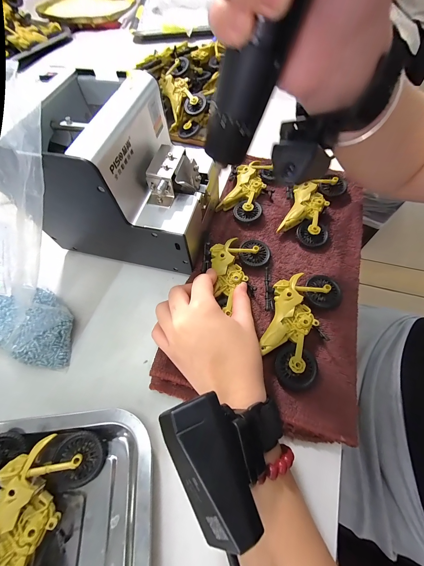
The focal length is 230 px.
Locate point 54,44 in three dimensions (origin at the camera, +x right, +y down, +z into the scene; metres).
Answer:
(-0.414, -0.629, 0.597)

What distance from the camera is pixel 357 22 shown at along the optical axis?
0.109m

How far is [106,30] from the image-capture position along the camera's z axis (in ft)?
2.062

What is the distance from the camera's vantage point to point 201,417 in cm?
12.7

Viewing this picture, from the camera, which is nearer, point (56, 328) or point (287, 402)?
point (287, 402)

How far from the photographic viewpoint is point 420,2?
0.729 metres

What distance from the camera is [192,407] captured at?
0.423 ft

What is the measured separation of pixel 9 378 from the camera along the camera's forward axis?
0.232 meters

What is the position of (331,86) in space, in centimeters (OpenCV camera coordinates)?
(7.4, -12.2, 14.1)

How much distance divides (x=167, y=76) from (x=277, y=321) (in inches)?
16.75

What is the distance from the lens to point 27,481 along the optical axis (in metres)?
0.168

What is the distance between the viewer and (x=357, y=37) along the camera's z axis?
0.376 feet

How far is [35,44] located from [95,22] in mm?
178

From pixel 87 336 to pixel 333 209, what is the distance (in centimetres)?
34.4

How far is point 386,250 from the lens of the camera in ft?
3.451

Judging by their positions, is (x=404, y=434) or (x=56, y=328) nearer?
(x=56, y=328)

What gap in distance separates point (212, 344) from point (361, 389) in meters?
0.277

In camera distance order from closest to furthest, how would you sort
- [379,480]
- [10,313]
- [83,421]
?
[83,421], [10,313], [379,480]

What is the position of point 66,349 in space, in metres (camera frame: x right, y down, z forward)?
(-0.152, 0.070, 0.236)

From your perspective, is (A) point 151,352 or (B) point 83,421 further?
(A) point 151,352

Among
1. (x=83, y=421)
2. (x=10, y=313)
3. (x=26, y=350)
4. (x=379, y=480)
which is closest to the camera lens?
(x=83, y=421)

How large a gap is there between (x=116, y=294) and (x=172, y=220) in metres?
0.118

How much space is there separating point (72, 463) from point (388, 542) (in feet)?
1.280
